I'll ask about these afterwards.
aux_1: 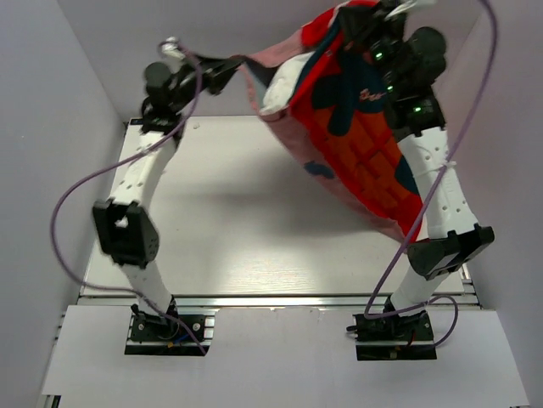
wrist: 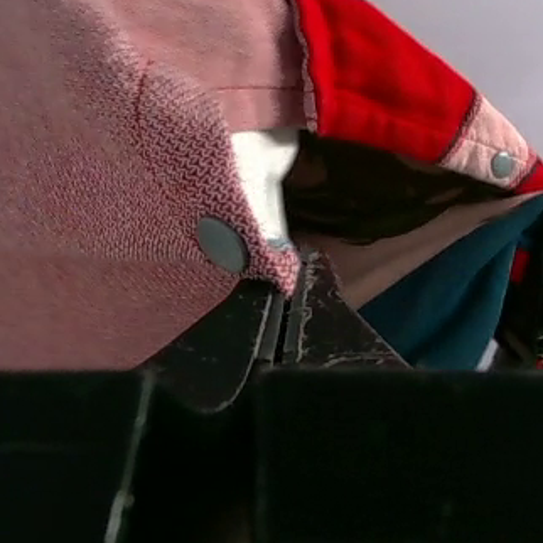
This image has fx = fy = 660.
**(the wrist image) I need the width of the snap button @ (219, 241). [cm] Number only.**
1.1

